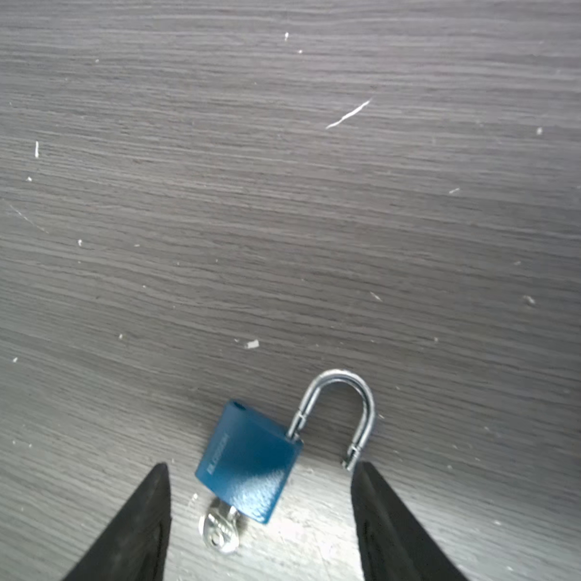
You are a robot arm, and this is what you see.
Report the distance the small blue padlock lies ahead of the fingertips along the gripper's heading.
34 millimeters
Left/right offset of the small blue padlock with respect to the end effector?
left: 4 millimeters
